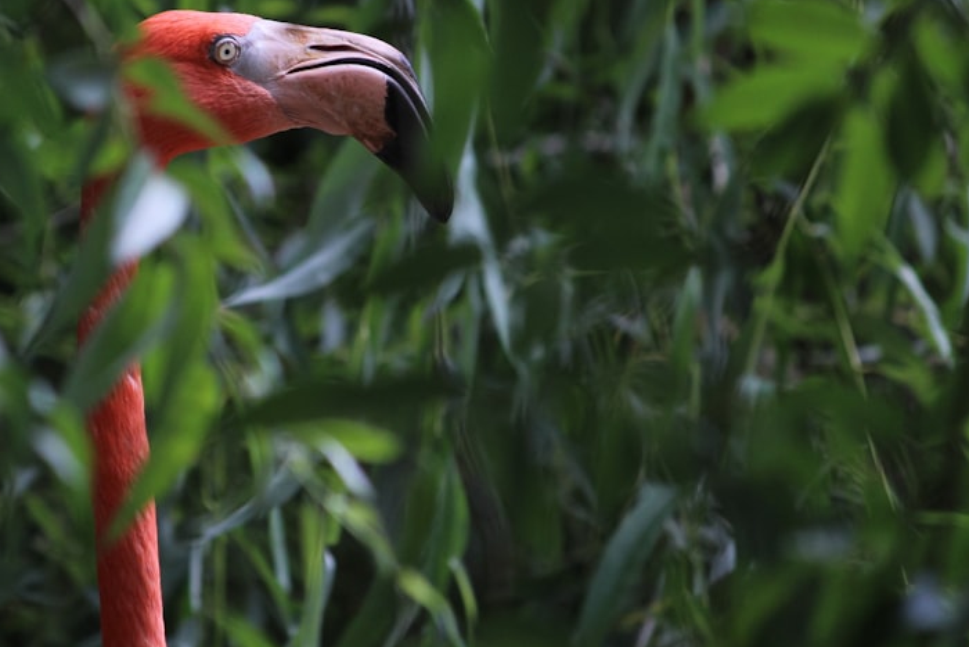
Question: The green leaf seen at (623, 564) is how far from the camera in inches? No need to be exact. Leave out the unit.
Answer: 47

Question: What's farther from the viewpoint: pixel (641, 222) or pixel (256, 115)?
Answer: pixel (256, 115)

Question: Does pixel (612, 459) sit beyond the 20 in mark from the camera? Return a boolean.
Answer: True

Question: If I drew a straight line from pixel (612, 459) to the green leaf seen at (623, 564), how long would it be in inches? No need to be exact. Leave out the unit.
Answer: 15

Question: Kindly provide the distance between pixel (641, 222) and pixel (256, 115). (Unit: inches) No need to be exact. Leave out the unit.
Answer: 17

Question: Check whether the distance from the camera to pixel (597, 191) is below 62 in. Return a boolean.
Answer: True

